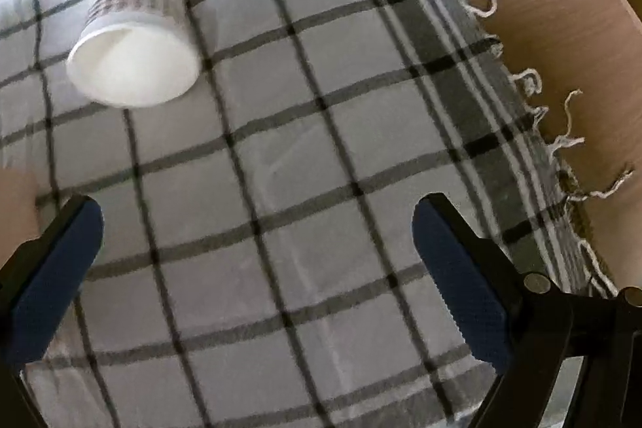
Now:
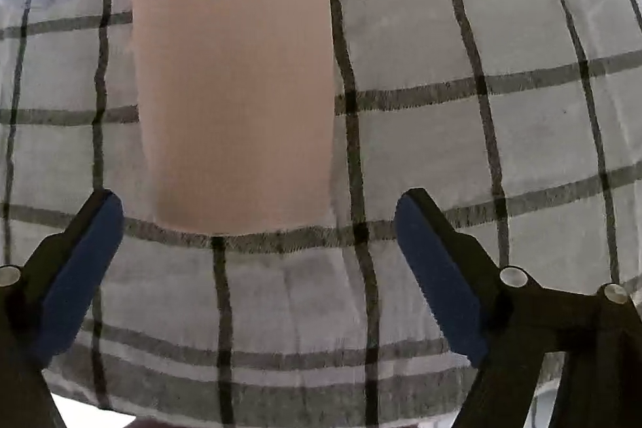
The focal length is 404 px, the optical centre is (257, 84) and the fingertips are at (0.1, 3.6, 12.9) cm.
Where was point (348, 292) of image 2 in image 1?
[91, 399]
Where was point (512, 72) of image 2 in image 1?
[184, 242]
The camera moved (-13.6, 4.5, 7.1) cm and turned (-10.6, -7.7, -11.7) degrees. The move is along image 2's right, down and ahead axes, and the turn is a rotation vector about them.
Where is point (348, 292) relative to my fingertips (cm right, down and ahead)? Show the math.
In image 1: (91, 399)
Lens distortion: too large to triangulate
Depth ~ 13.8 cm
Right of the camera ~ 3.5 cm
Down from the camera ~ 8.0 cm
From the fingertips = (right, down, depth) - fingertips = (3.5, 8.0, 13.8) - (0.1, 3.6, 12.9) = (3.4, 4.4, 0.9) cm
Would closing now pinch that exact spot? no
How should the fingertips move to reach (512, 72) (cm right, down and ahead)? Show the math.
In image 1: (184, 242)
Lens distortion: too large to triangulate
Depth ~ 15.0 cm
Right of the camera ~ 11.1 cm
Down from the camera ~ -0.6 cm
From the fingertips = (right, down, depth) - fingertips = (11.1, -0.6, 15.0) - (0.1, 3.6, 12.9) = (11.0, -4.2, 2.1) cm
Would closing now pinch that exact spot? no
